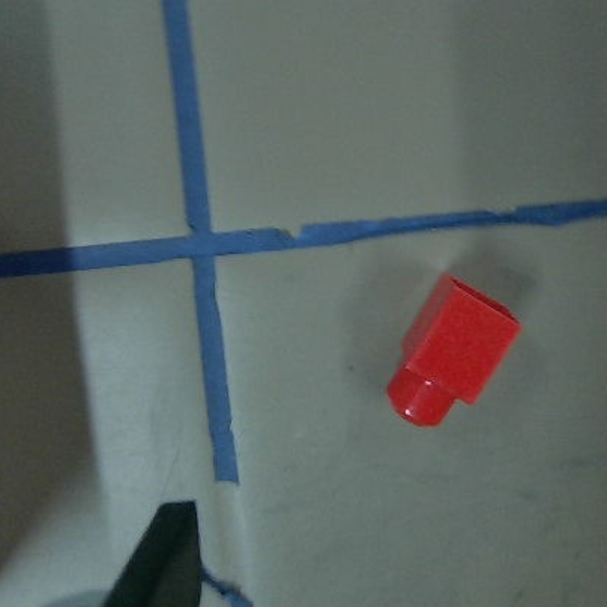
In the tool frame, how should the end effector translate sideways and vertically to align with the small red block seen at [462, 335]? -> In the gripper's frame, pointing the fingers straight at the small red block seen at [462, 335] calls for a shift of 2.8 cm to the right and 2.2 cm up.
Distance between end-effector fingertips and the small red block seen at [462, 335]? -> The small red block seen at [462, 335] lies roughly 11.3 cm from the fingertips.
